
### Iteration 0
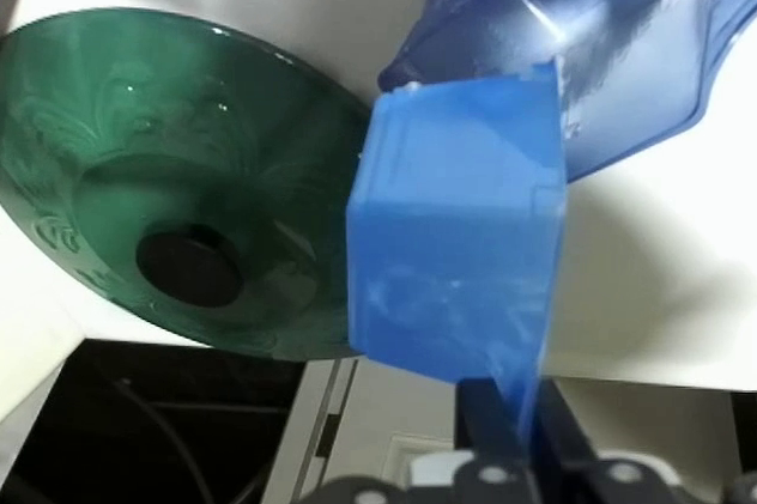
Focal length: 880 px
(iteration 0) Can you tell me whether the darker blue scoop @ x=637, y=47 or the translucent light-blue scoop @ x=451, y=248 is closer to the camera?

The translucent light-blue scoop


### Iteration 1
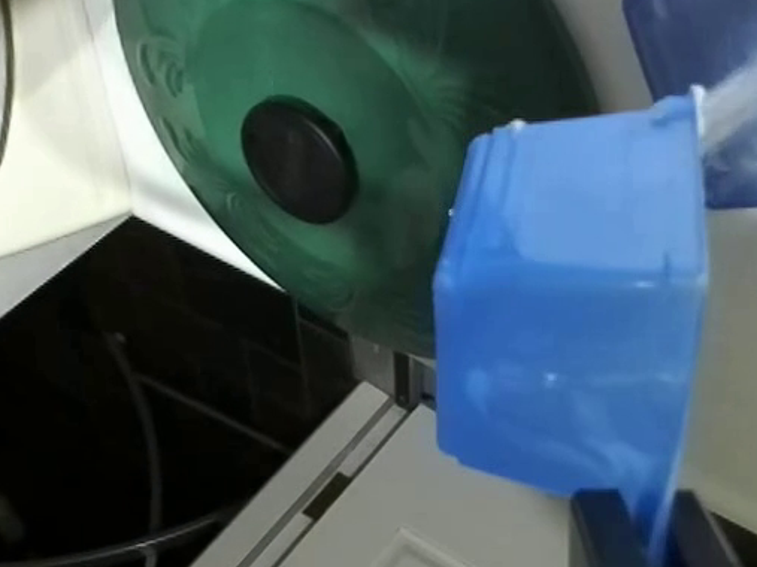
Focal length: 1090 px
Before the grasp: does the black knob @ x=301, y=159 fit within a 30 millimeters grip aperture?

Nope

